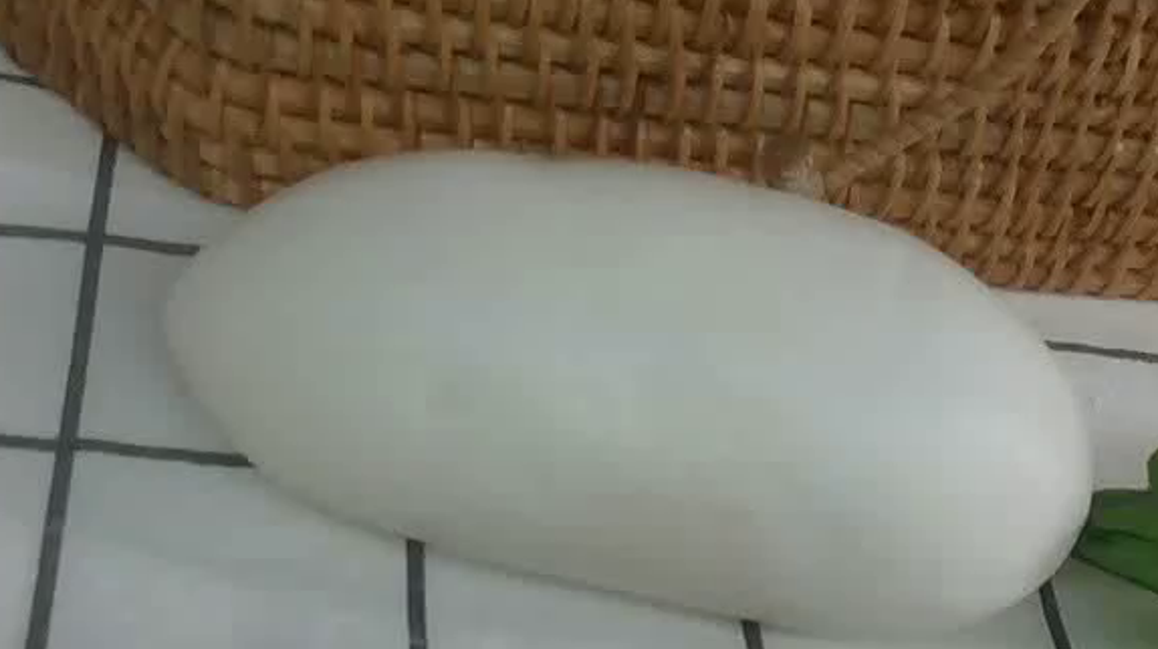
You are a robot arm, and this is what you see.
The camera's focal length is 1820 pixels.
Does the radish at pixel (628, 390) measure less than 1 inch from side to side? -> No
